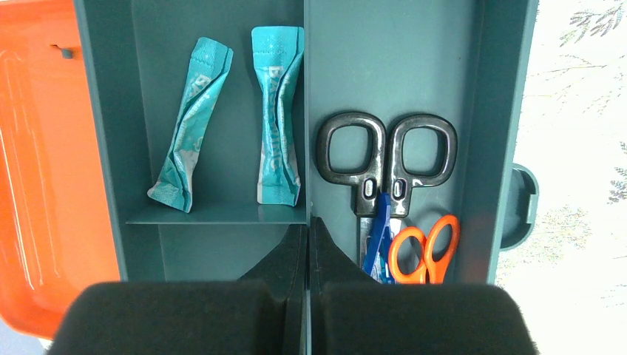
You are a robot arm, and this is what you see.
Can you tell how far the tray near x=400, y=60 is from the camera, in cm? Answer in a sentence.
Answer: The z-distance from the camera to the tray near x=400, y=60 is 13.8 centimeters.
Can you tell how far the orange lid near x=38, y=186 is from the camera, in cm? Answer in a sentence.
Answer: The z-distance from the camera to the orange lid near x=38, y=186 is 23.3 centimeters.
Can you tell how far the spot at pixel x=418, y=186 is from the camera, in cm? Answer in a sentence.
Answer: The z-distance from the camera to the spot at pixel x=418, y=186 is 14.5 centimeters.
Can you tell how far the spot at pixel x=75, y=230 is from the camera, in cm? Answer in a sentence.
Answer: The z-distance from the camera to the spot at pixel x=75, y=230 is 24.2 centimeters.
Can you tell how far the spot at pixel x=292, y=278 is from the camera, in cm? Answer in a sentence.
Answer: The z-distance from the camera to the spot at pixel x=292, y=278 is 7.7 centimeters.
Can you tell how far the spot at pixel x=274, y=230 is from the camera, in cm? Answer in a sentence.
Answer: The z-distance from the camera to the spot at pixel x=274, y=230 is 15.5 centimeters.
